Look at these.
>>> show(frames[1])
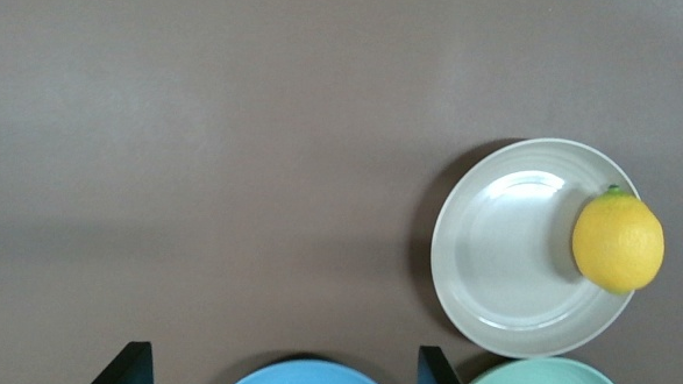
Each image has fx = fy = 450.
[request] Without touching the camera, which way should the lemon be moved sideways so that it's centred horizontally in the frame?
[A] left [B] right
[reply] A
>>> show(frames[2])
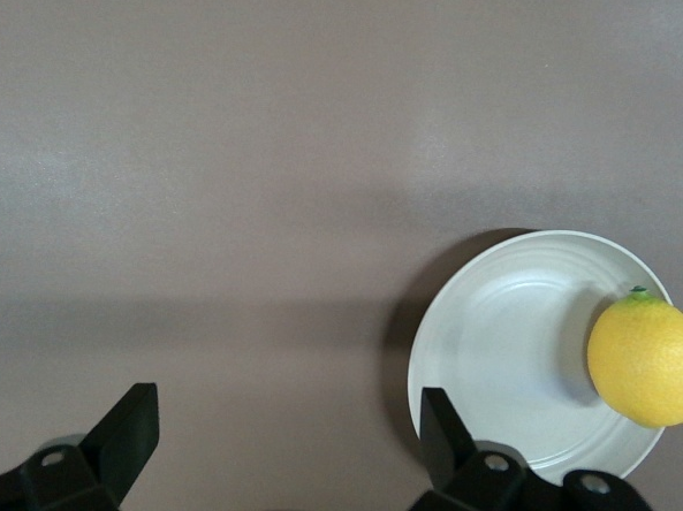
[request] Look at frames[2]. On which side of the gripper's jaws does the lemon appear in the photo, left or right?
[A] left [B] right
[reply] B
